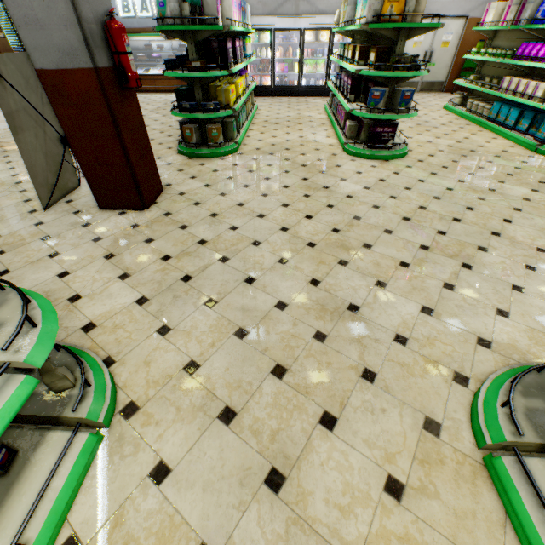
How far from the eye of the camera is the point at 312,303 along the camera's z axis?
7.91ft

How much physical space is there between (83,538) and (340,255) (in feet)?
8.92

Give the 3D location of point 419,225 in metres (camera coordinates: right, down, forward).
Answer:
(1.83, -0.59, 3.39)

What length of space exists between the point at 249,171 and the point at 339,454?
4.35 metres

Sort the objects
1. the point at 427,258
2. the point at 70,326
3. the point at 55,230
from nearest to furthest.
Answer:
the point at 70,326 < the point at 427,258 < the point at 55,230

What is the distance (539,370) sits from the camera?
1.74 meters

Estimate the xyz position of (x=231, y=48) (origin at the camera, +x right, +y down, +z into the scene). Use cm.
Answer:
(-76, -410, 499)

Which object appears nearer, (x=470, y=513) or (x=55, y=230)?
(x=470, y=513)

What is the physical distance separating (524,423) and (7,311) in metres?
2.83

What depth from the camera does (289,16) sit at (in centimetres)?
913

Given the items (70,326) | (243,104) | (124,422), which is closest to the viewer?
(124,422)

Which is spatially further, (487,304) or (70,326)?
(487,304)

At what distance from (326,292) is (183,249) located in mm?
1646

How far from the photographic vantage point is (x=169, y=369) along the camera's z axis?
76.6 inches

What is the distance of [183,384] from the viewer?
1858mm

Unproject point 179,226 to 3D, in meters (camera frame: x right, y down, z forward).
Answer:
(-1.16, -0.57, 3.40)

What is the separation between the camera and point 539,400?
161 cm

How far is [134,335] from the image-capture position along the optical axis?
216cm

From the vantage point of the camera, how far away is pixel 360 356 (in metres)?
2.01

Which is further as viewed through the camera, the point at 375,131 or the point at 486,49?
the point at 486,49

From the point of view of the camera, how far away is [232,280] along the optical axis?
2646mm

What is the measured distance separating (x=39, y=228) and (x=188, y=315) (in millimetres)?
2603

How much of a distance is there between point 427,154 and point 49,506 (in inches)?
265
